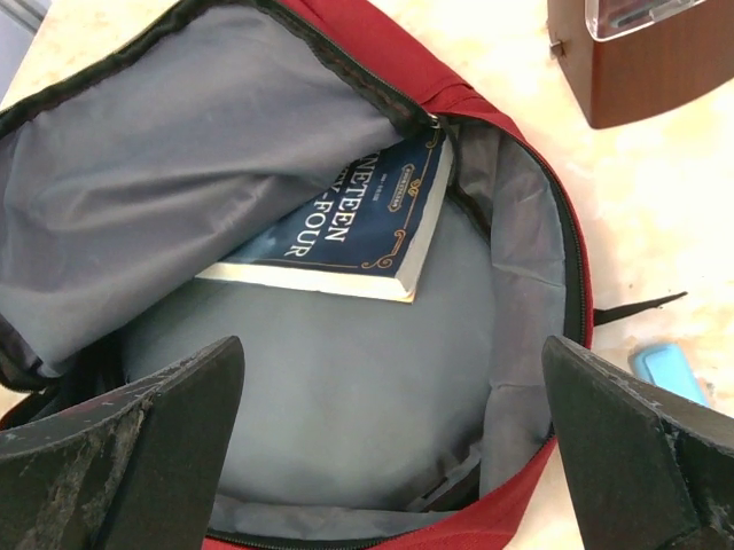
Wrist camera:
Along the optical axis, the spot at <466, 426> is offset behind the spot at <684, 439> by 17.7 centimetres.
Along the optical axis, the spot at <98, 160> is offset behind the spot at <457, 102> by 4.6 centimetres.
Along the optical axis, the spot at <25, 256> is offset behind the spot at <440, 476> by 4.6 centimetres.
